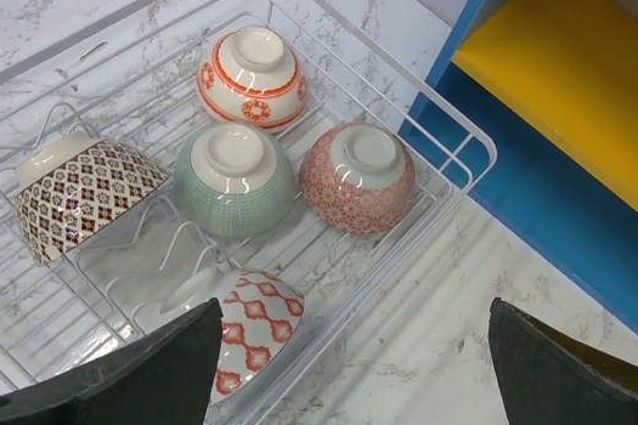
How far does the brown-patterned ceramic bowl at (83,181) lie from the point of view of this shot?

Approx. 31.1 cm

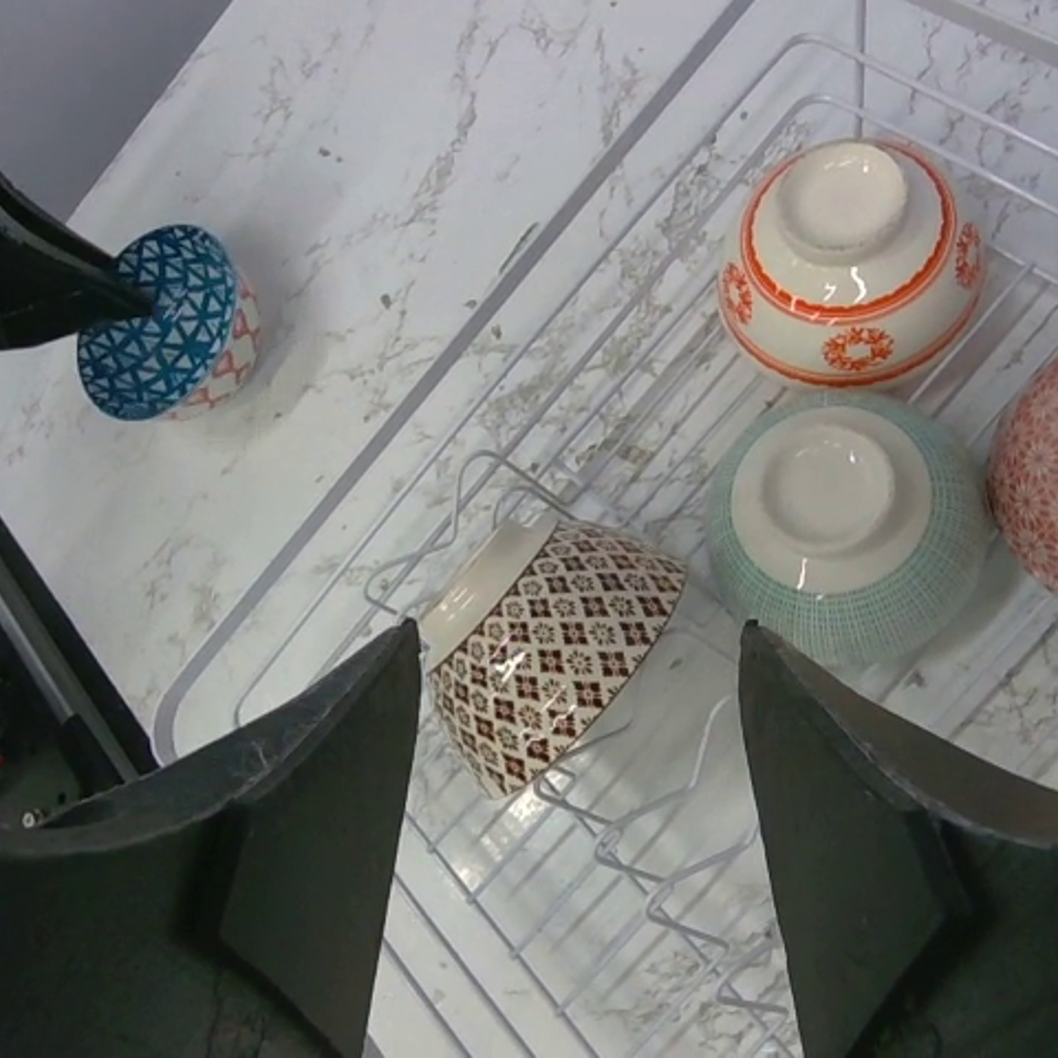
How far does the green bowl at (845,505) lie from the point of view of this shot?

Approx. 30.1 cm

